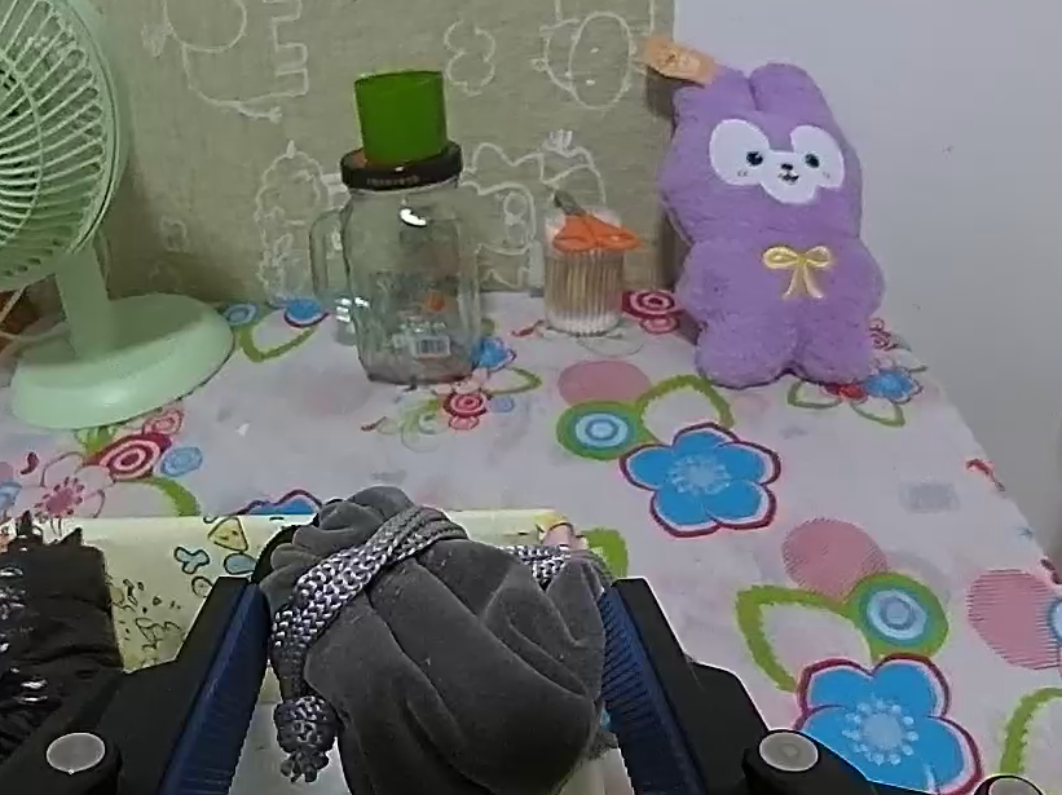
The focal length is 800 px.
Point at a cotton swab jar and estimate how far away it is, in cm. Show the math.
Pixel: (586, 287)
Edges: (544, 257), (626, 279)
Size in the image = √((626 − 544)² + (279 − 257)²) = 85 px
True size ≈ 5.6 cm
Depth = focal length × true size / size in the image = 800 × 5.6 / 85 = 52.7 cm
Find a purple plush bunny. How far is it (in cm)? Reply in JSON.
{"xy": [780, 235], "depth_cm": 43.5}
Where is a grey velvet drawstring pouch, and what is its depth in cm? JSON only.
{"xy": [463, 701], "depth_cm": 9.9}
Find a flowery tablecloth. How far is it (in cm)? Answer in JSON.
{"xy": [825, 494], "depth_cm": 36.9}
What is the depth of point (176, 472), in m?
0.440
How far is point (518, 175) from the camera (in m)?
0.564
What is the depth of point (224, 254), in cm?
62.1
